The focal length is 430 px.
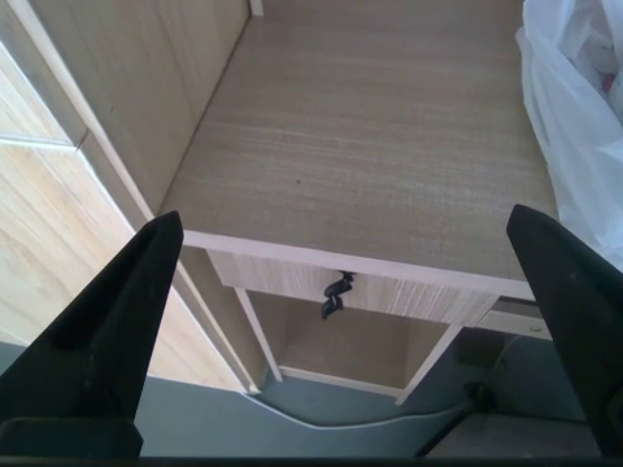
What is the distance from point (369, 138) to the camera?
362mm

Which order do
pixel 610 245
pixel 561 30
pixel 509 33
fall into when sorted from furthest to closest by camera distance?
pixel 509 33 → pixel 561 30 → pixel 610 245

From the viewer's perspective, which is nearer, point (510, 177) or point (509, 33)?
point (510, 177)

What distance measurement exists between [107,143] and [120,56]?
0.052m

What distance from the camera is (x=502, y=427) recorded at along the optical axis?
77.1 cm

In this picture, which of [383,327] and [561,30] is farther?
[383,327]

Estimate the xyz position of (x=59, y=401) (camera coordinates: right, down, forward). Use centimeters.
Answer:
(-4.3, 2.9, 7.0)

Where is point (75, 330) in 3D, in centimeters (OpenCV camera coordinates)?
(-4.8, 2.0, 8.3)

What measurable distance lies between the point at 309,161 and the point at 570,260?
0.873 feet

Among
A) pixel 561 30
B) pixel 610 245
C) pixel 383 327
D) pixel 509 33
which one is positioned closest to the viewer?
pixel 610 245

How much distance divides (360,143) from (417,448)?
0.640 metres

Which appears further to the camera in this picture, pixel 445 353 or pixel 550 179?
pixel 445 353

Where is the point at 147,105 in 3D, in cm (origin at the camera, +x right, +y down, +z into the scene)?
(-11.3, -8.8, 28.5)

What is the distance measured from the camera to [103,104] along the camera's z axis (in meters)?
0.239

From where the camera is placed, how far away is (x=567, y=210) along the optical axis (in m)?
0.298

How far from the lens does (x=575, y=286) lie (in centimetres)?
9.6

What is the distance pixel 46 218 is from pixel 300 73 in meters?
0.258

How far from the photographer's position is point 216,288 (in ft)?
1.513

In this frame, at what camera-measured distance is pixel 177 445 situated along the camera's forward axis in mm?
778

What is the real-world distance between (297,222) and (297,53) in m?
0.205

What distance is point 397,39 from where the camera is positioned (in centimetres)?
43.8

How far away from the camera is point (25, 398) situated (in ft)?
0.227

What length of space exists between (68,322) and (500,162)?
341 mm
